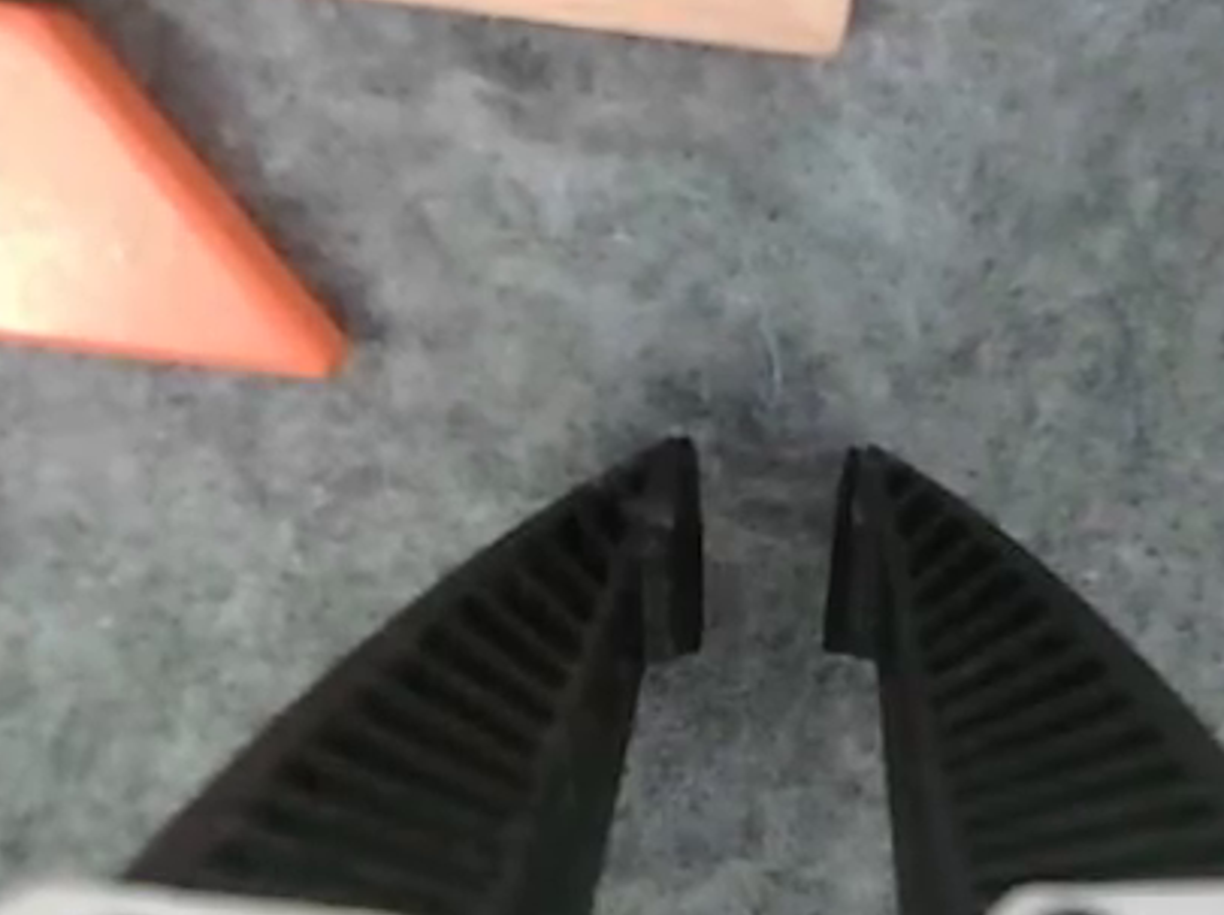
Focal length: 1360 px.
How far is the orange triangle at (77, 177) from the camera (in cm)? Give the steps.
Physical size ~ 2.3 cm
Opposite edges: (55, 346), (96, 44)
Size in pixels = sqrt((96 - 55)**2 + (346 - 44)**2) = 305 px
Depth = focal length * physical size / size in pixels = 1360 * 2.3 / 305 = 10.3 cm
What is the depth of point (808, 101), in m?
0.119
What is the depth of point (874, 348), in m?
0.123
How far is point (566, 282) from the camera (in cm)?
11.8
